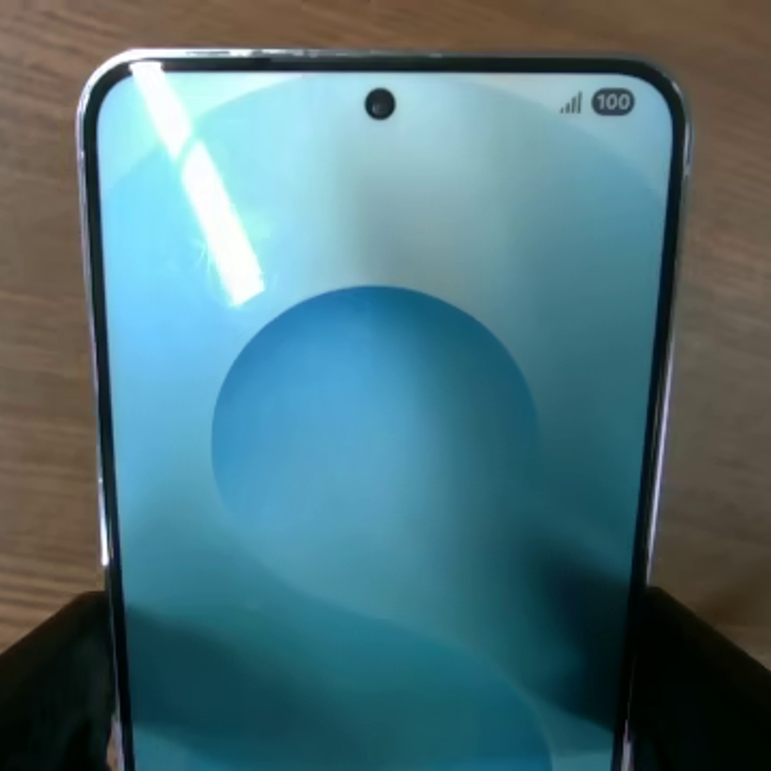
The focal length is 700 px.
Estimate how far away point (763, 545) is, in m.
0.247
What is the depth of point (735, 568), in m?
0.248
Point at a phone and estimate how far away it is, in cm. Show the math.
Pixel: (382, 221)
Opposite edges: (97, 411), (662, 411)
Apparent size = 662 - 97 = 565 px
Real size ~ 6.9 cm
Distance = focal length * real size / apparent size = 700 * 6.9 / 565 = 8.5 cm
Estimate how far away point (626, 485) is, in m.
0.086
